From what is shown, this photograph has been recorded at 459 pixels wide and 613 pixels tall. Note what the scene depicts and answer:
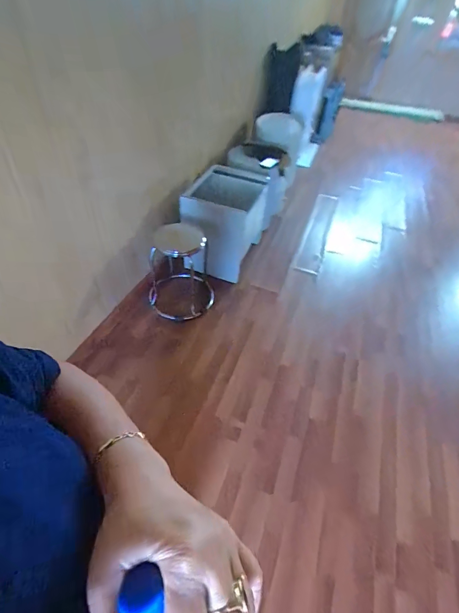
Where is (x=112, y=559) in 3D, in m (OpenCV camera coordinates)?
(-0.066, 0.143, 0.181)

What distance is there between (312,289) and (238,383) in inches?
35.93

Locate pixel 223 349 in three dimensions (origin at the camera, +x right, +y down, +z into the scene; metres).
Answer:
(-0.030, 0.223, 1.644)

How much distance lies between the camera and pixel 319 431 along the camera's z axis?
1.304 meters

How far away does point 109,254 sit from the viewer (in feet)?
5.709

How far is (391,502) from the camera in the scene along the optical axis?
1.258 metres

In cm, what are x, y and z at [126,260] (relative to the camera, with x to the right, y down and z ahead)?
(-56.9, -25.2, 176.3)

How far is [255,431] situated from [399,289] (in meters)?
1.381

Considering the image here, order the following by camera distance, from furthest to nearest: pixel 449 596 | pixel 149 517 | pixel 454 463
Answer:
pixel 454 463 > pixel 449 596 > pixel 149 517

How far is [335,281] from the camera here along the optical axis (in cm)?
211.7

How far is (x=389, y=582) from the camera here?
43.75 inches

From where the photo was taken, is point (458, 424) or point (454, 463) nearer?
point (454, 463)

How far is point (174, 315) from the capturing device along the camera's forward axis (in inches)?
70.37

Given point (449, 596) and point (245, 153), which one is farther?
point (245, 153)

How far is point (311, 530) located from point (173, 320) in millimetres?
1148

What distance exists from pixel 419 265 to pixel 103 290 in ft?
6.738

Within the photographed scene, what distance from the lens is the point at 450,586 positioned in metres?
1.085

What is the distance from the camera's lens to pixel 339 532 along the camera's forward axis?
1.206 meters

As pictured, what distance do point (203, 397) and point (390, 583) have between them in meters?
0.950

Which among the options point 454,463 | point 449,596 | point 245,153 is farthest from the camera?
point 245,153

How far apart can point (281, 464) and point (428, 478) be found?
61.7cm

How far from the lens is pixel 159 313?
180.5 cm

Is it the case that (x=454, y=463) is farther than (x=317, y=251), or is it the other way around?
(x=317, y=251)
